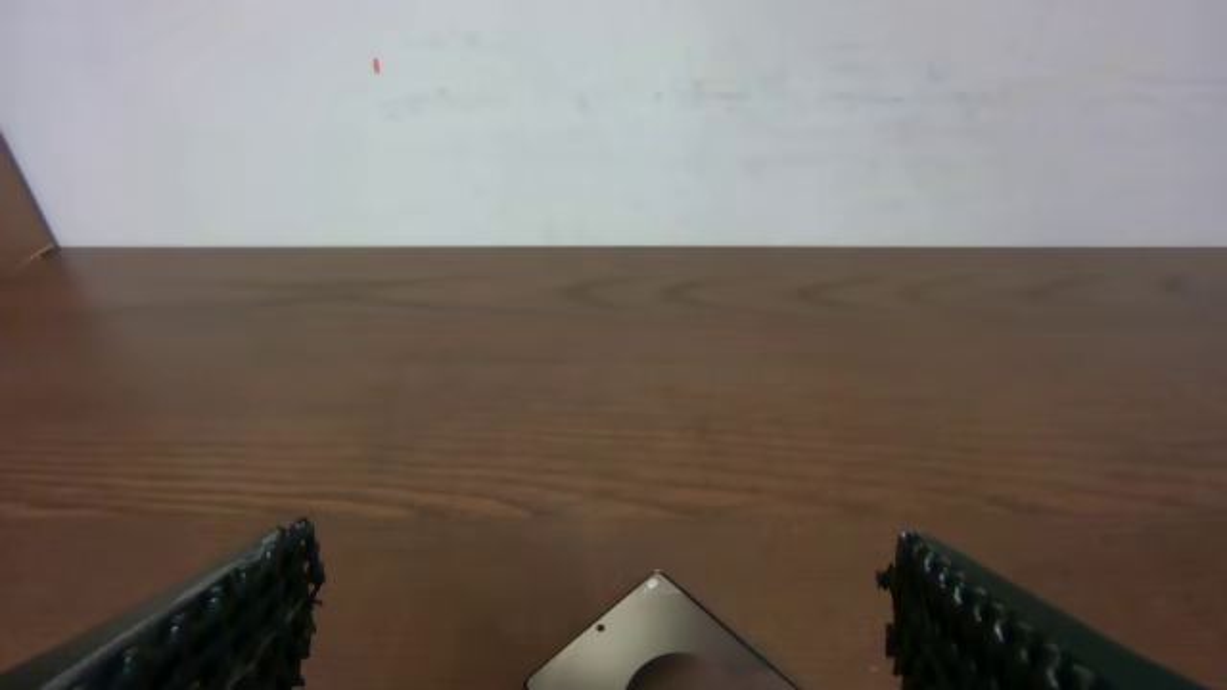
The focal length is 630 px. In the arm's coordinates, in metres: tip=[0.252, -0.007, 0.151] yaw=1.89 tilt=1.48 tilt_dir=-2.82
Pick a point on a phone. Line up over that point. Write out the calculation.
Phone: at (658, 644)
Spot straight below the gripper: below the image
Gap right in the image ≈ 0.018 m
Gap up in the image ≈ 0.086 m
Image right, in the arm's axes = (cos(yaw), sin(yaw)) = (cos(1.89), sin(1.89)) = (-0.314, 0.949)
Image up, in the arm's axes = (-sin(yaw), cos(yaw)) = (-0.949, -0.314)
Move = gap right × image right + gap up × image up = 0.018 × (-0.314, 0.949) + 0.086 × (-0.949, -0.314) = (-0.087, -0.010) m
Target = tip + move = (0.252, -0.007) + (-0.087, -0.010) = (0.165, -0.017) m
Length of the move = √((-0.087)² + (-0.010)²) = 0.088 m
Lined up before moving (within 0.02 m)? 0.088 ≥ 0.02, so no
